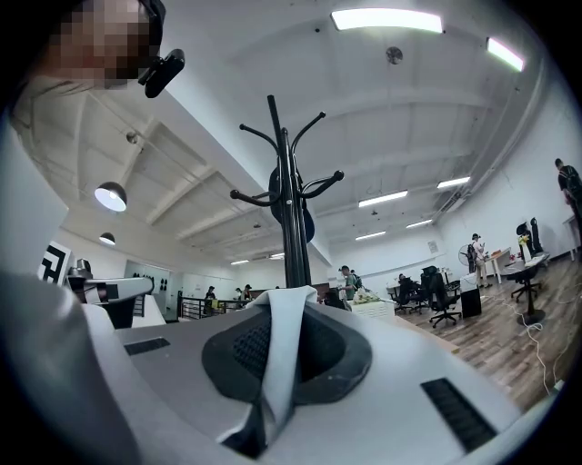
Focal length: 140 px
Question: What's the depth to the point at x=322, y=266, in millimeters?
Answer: 5743 mm.

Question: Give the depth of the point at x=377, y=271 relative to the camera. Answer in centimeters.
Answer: 490.2 cm.

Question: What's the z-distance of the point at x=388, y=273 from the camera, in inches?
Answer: 186.7 in.

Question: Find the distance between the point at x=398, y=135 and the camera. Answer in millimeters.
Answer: 2027 mm.

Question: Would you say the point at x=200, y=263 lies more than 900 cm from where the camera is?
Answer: No.

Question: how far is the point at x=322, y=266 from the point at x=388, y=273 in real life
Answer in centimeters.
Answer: 278.7 cm.

